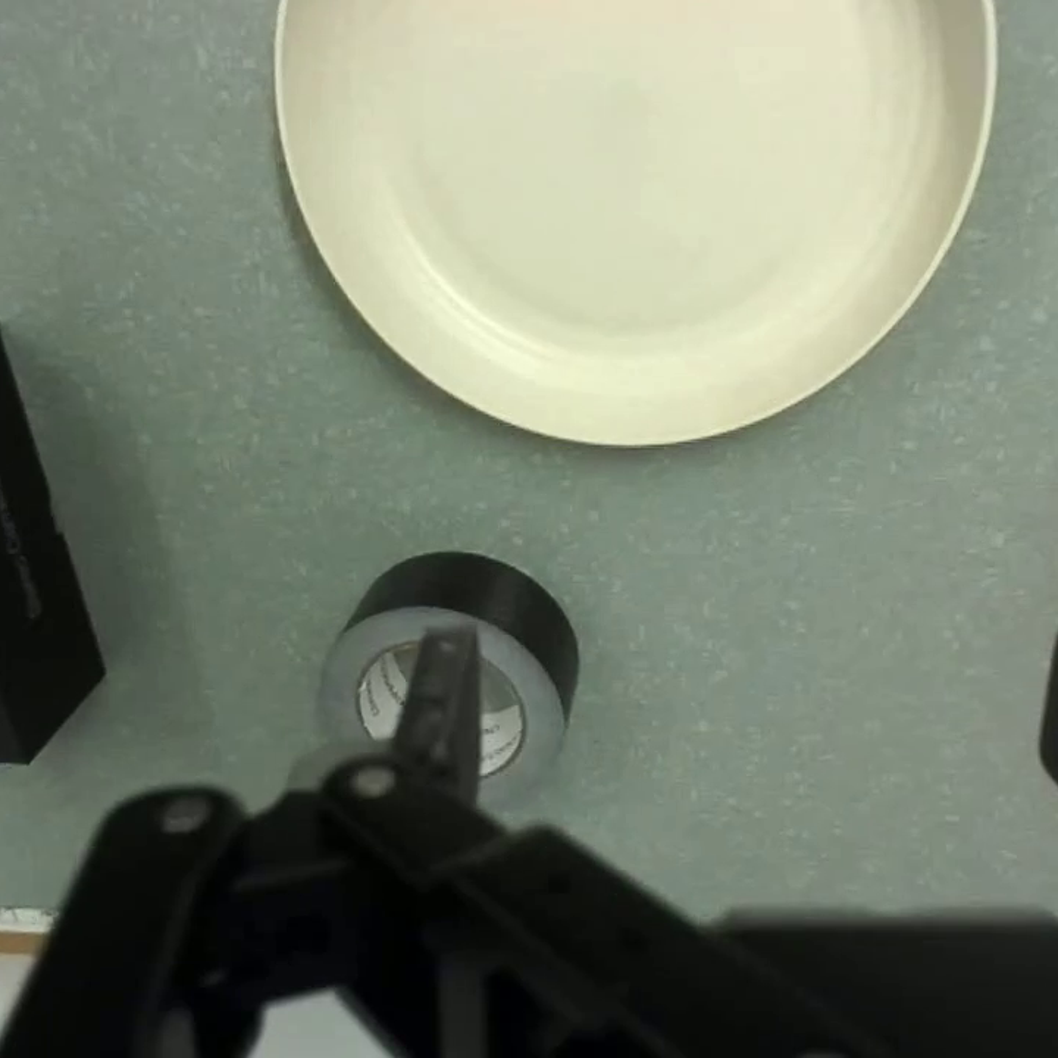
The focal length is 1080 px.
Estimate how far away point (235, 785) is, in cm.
61.7
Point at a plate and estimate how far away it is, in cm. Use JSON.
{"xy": [635, 188], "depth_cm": 41.8}
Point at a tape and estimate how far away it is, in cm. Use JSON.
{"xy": [451, 589], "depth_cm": 48.6}
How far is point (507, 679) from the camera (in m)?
0.499
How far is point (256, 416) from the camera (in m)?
0.499
